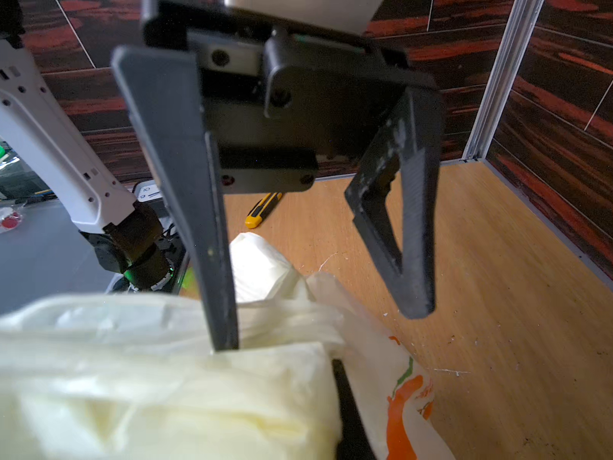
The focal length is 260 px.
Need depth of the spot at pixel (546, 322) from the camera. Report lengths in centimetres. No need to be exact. The depth is 35 cm.
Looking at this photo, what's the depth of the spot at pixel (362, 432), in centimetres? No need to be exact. Maybe 6 cm.
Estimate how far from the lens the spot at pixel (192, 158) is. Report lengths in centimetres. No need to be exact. It's 7 cm away.
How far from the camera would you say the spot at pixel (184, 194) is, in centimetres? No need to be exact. It's 7 cm away.
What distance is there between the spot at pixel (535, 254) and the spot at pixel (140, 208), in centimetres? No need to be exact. ~66 cm
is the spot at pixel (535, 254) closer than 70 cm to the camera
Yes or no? Yes
